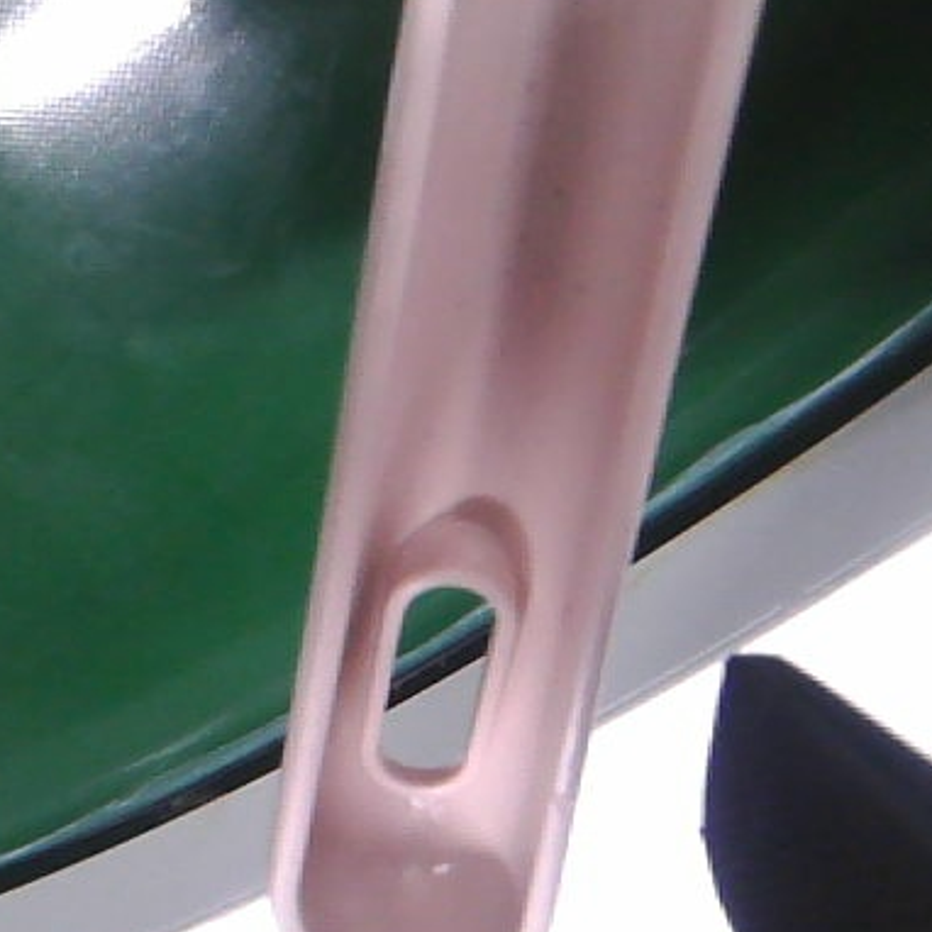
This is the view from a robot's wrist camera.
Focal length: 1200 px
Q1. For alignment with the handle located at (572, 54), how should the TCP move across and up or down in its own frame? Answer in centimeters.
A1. Right by 2.1 centimeters, then up by 6.5 centimeters.

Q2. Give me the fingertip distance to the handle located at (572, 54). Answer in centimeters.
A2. 6.9 centimeters.

